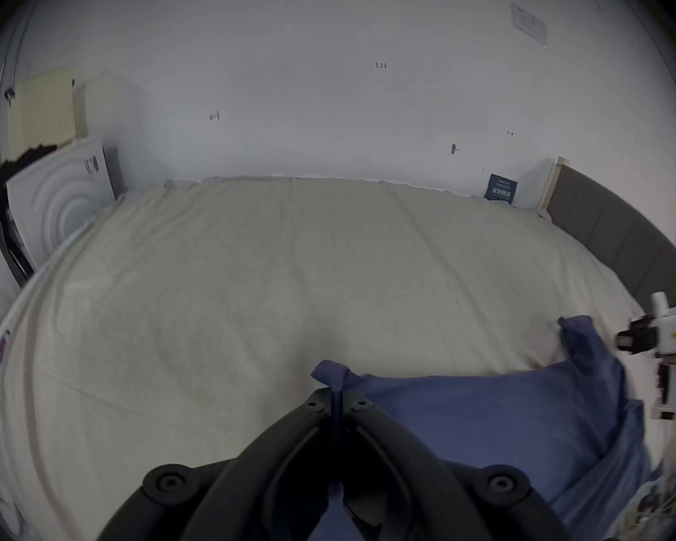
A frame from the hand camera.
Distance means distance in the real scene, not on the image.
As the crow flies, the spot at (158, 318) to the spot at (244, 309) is 5 inches.
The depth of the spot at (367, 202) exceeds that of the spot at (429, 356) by 14 inches.
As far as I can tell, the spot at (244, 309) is 11 inches from the camera.
